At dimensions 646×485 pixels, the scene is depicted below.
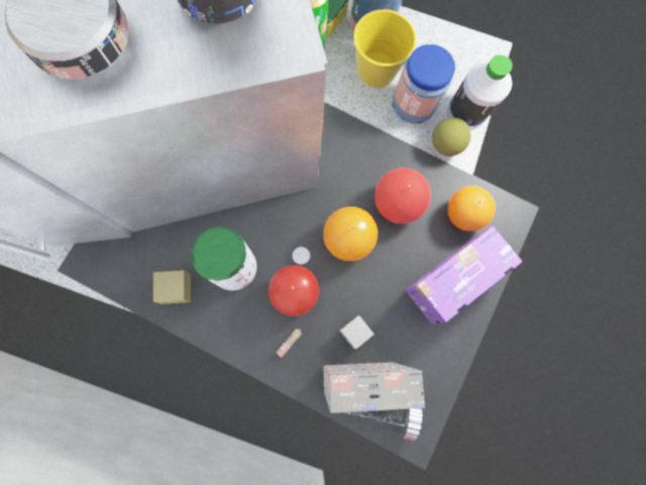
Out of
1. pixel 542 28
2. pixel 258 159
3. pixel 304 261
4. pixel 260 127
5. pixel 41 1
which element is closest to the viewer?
pixel 41 1

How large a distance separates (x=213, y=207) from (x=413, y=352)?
13.87 inches

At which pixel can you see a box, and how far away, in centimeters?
(463, 276), 60.7 centimeters

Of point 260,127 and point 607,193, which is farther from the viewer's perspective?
point 607,193

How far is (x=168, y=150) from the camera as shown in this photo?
1.501ft

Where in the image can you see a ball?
[451, 136]

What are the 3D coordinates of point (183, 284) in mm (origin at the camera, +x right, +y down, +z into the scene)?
(-189, 57, 623)

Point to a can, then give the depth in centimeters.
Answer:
(223, 258), 55.0 centimeters

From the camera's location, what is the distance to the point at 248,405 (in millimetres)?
1328

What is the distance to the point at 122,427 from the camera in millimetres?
1057

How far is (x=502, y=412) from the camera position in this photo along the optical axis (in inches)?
53.13

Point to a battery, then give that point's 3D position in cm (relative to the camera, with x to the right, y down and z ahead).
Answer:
[289,343], at (-4.7, 14.0, 64.2)

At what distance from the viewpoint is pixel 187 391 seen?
133.0 cm

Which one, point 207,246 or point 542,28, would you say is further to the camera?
point 542,28

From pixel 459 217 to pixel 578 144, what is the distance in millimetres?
1132

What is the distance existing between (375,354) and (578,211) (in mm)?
1145

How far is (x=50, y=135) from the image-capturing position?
38.0 cm

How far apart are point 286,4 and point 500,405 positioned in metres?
1.295

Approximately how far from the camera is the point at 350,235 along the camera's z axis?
616mm

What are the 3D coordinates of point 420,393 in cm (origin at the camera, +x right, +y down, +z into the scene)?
(10.1, 15.7, 48.0)

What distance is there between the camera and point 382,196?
64.1 centimetres
